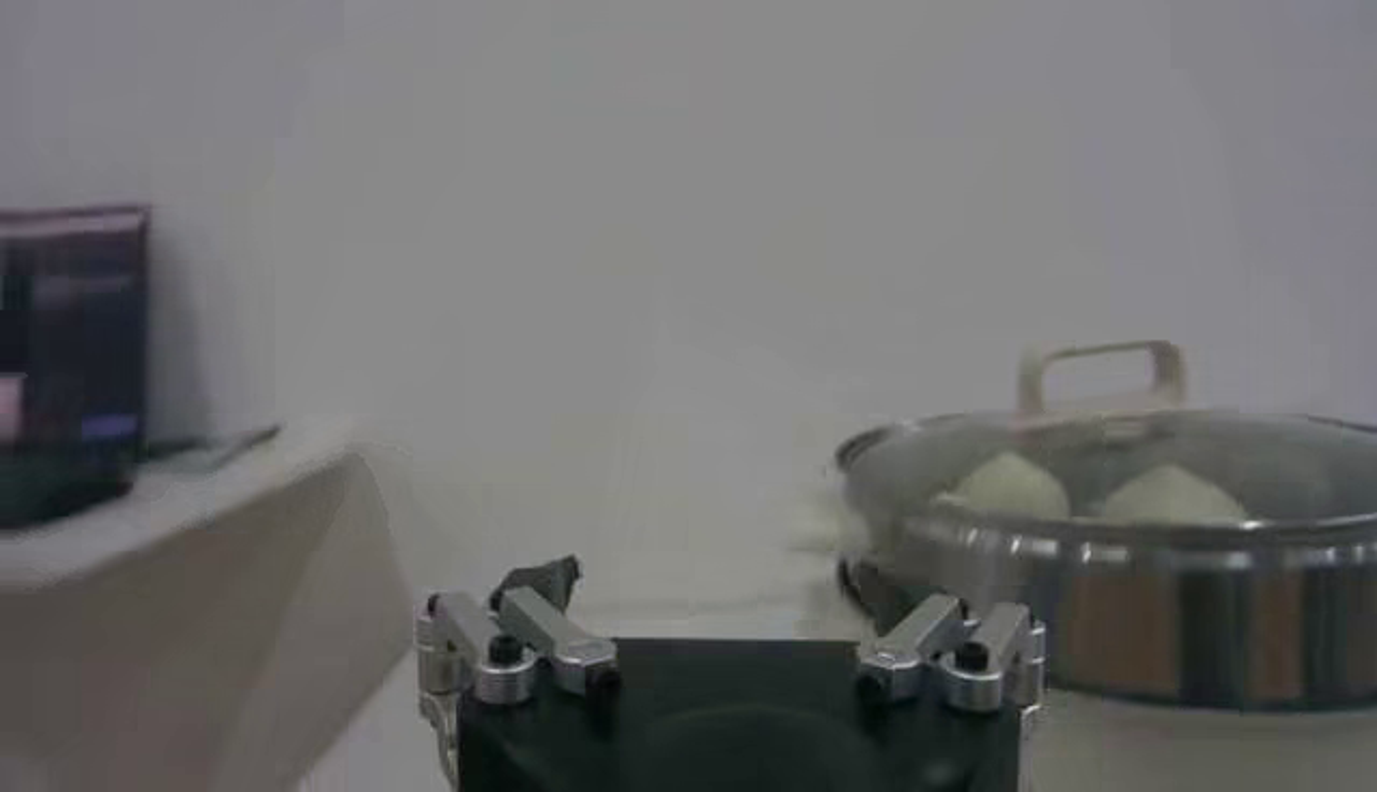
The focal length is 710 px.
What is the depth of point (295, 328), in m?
0.739
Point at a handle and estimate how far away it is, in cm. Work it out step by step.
Pixel: (1169, 366)
Edge pixels: (1018, 387), (1184, 374)
Size in the image = sqrt((1184 - 1018)**2 + (387 - 374)**2) = 167 px
Real size ~ 15.8 cm
Depth = focal length * real size / size in the image = 710 * 15.8 / 167 = 67.2 cm
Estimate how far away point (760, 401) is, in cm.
72.3
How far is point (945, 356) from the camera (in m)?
0.710
